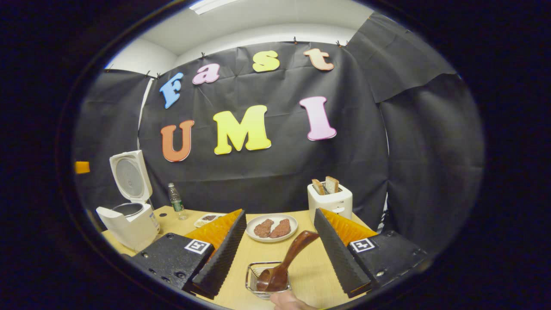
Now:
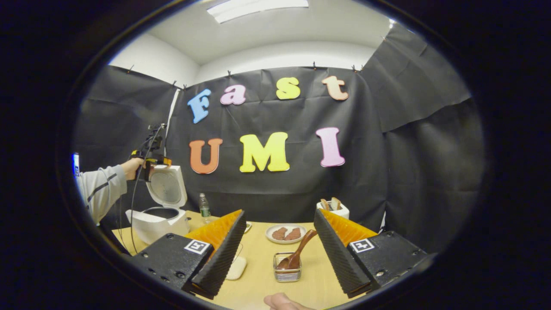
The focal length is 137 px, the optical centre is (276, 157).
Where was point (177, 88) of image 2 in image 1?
[151, 78]
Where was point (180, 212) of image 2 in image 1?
[144, 206]
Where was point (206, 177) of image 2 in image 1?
[179, 165]
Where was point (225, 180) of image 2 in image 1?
[199, 166]
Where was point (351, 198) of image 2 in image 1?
[347, 178]
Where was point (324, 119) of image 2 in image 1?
[308, 88]
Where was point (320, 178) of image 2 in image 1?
[309, 155]
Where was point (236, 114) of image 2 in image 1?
[208, 93]
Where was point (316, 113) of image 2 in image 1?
[299, 83]
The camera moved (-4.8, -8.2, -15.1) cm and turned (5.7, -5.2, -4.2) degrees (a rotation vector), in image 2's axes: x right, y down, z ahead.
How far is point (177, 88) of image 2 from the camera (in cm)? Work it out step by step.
In image 1: (151, 78)
Lens distortion: too large to triangulate
Depth ≈ 106.2 cm
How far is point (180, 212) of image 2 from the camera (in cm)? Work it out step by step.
In image 1: (144, 206)
Lens distortion: too large to triangulate
Depth ≈ 49.5 cm
